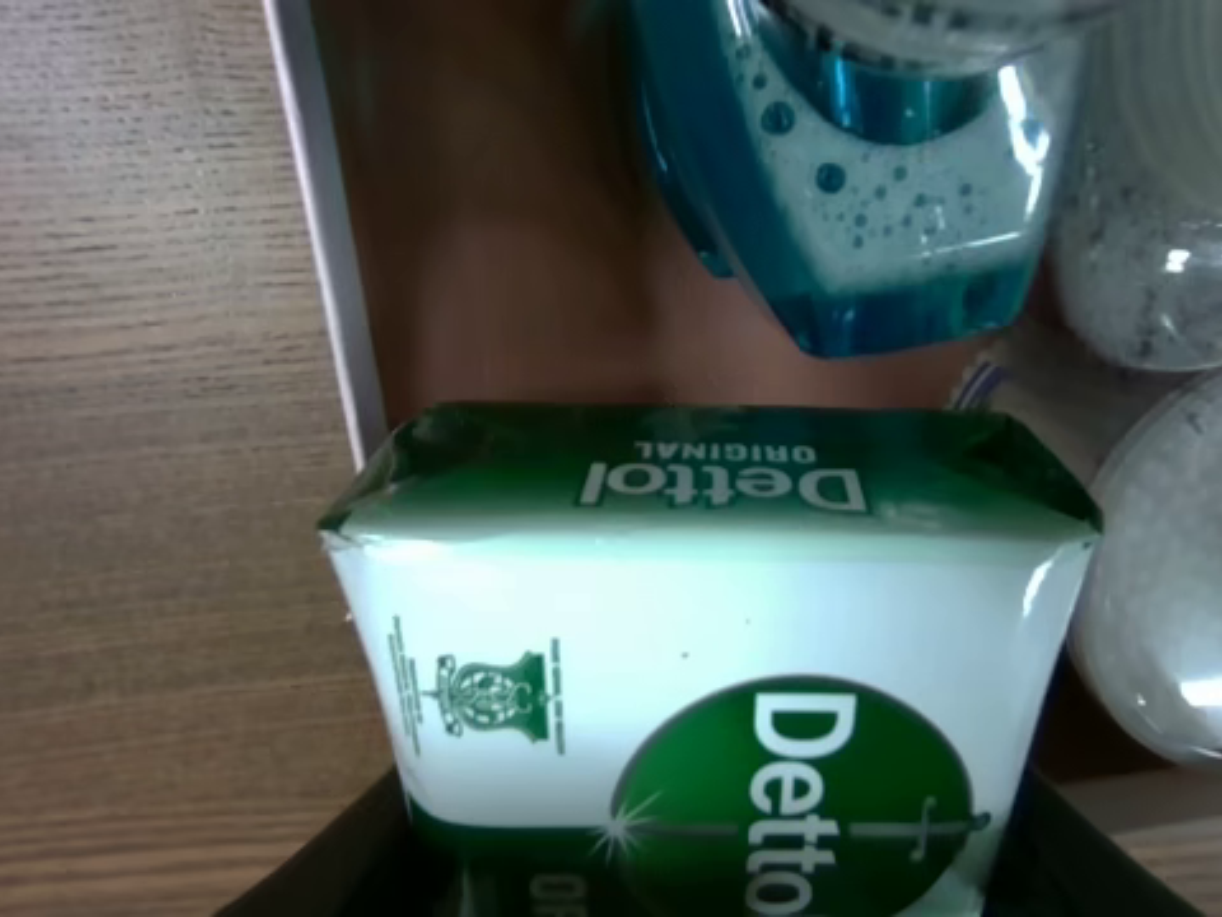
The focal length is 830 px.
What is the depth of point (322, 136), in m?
0.11
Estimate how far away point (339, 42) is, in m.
0.18
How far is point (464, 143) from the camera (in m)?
0.19
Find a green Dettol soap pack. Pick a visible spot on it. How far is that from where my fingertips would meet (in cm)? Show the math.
Where the fingertips would meet: at (710, 752), depth ~ 9.5 cm
Green Dettol soap pack: at (709, 610), depth ~ 5.8 cm
Forward = object depth - fingertip depth = 5.8 - 9.5 = -3.7 cm
Right of the fingertips ~ 0.0 cm
Down from the fingertips ~ -2.3 cm
Straight-line distance = sqrt(forward**2 + right**2 + down**2) = sqrt((-3.7)**2 + 0.0**2 + (-2.3)**2) = 4.4 cm
